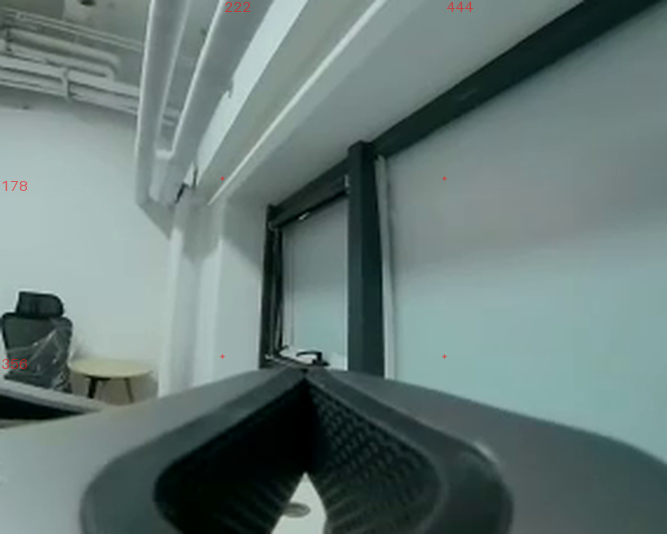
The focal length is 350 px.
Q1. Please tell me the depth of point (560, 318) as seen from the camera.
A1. ~0.70 m.

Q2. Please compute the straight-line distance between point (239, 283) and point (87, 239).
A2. ~1.50 m.

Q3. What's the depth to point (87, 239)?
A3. ~2.41 m.

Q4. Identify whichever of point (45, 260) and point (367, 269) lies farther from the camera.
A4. Point (45, 260).

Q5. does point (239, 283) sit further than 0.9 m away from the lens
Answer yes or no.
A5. Yes.

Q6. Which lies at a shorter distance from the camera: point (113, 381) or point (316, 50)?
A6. Point (316, 50).

